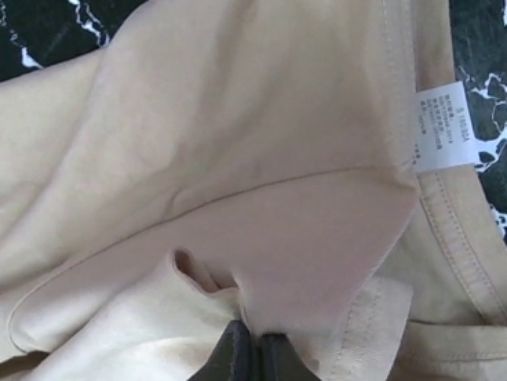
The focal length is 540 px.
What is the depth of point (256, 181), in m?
0.20
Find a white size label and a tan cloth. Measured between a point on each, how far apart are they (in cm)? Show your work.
White size label: pixel (444, 131), depth ≈ 20.3 cm
Tan cloth: pixel (15, 221), depth ≈ 22.0 cm
Offset across the image ≈ 17.3 cm
Depth offset = 22.0 − 20.3 = 1.7 cm
Distance = √(offset across the image² + depth offset²) = √(17.3² + 1.7²) = 17.4 cm
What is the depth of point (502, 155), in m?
0.22
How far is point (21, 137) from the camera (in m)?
0.21
